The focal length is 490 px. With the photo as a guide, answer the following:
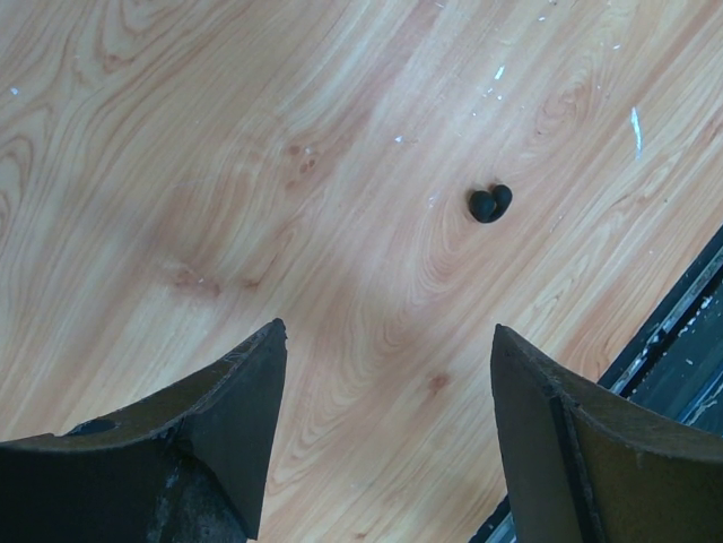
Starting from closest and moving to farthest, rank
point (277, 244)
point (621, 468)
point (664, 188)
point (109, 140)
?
1. point (621, 468)
2. point (109, 140)
3. point (277, 244)
4. point (664, 188)

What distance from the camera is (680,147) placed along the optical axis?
316 millimetres

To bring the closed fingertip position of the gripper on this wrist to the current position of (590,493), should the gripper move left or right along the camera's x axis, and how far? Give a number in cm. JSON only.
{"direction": "right", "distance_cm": 2.6}

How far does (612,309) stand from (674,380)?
0.330ft

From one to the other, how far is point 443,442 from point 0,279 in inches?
11.12

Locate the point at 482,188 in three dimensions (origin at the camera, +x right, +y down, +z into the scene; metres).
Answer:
(0.074, -0.051, 0.295)

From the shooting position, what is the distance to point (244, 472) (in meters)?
0.107

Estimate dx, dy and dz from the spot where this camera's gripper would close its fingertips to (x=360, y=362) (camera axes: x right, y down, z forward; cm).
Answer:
(-0.9, 3.9, 16.3)

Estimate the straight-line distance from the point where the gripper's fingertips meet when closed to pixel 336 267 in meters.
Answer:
0.145

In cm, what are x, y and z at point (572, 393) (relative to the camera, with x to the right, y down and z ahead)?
(4.1, 2.4, 9.3)

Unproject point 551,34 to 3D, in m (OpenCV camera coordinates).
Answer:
(0.110, -0.137, 0.276)

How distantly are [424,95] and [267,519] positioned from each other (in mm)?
290

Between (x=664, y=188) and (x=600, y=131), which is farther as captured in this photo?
(x=664, y=188)

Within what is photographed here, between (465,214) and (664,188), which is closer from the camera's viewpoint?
(465,214)

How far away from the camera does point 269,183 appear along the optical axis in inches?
10.56

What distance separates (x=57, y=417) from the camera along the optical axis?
282 millimetres

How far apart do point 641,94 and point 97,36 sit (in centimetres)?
30.7

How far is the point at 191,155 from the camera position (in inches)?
10.09

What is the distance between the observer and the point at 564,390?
0.306ft

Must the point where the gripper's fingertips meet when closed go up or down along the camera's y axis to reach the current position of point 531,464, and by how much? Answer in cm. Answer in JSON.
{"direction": "down", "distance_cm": 2.2}

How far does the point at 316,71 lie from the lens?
257mm

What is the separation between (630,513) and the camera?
0.196 ft

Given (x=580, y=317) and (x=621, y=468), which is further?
(x=580, y=317)

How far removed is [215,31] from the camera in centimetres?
24.2

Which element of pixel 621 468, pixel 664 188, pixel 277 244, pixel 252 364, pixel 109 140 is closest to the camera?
pixel 621 468

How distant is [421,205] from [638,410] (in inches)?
8.42

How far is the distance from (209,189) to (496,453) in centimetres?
27.3
